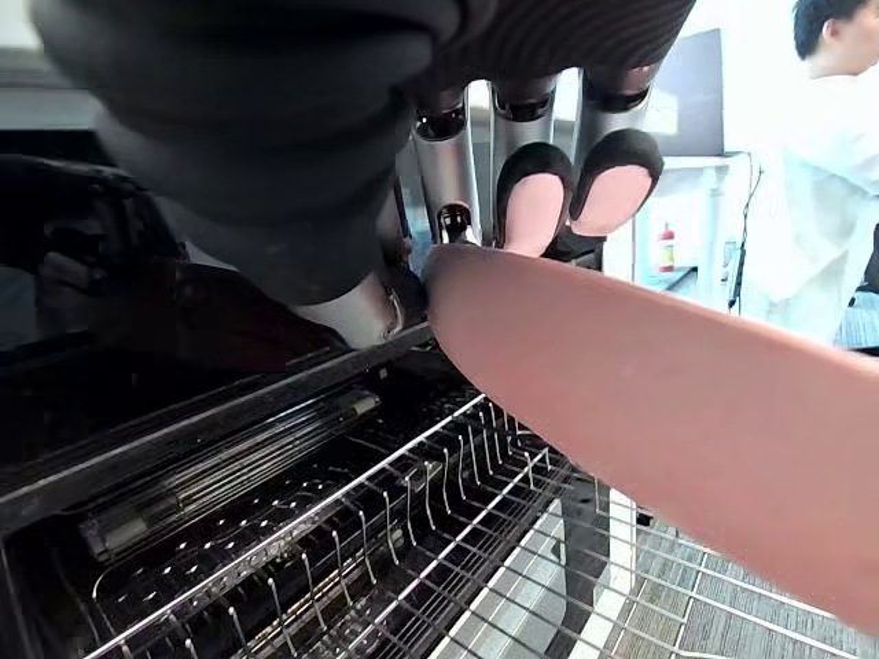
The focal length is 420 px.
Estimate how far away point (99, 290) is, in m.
0.17
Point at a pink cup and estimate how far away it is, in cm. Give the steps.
Position in the image: (659, 413)
Endpoints: (627, 496), (726, 314)
Size in pixels = √((726 − 627)² + (496 − 314)²) = 207 px
Physical size ≈ 3.2 cm
Depth = focal length × physical size ÷ size in pixels = 420 × 3.2 ÷ 207 = 6.5 cm
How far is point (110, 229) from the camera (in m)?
0.17
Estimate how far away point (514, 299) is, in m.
0.08
